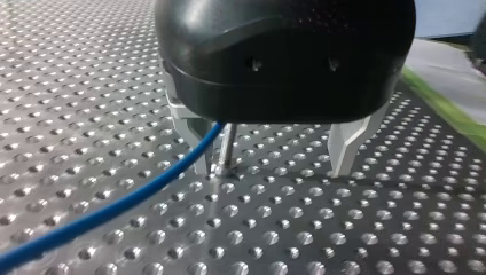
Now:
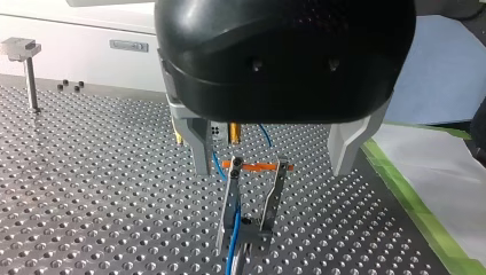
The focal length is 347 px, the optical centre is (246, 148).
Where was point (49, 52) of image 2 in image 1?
out of view
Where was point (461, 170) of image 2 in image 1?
[462, 69]
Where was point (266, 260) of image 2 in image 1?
hidden
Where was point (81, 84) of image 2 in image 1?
out of view
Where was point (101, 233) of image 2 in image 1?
[83, 77]
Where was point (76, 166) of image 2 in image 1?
[52, 30]
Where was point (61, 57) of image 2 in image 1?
out of view
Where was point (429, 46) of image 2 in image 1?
out of view
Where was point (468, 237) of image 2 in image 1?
[474, 111]
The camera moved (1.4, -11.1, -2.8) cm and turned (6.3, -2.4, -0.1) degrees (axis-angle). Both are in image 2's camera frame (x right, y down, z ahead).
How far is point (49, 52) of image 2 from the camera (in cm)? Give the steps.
Same point in image 1: out of view, so can't triangulate
Estimated depth ≈ 100.8 cm
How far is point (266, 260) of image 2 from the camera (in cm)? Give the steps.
Same point in image 1: hidden, so can't triangulate
Estimated depth ≈ 34.9 cm
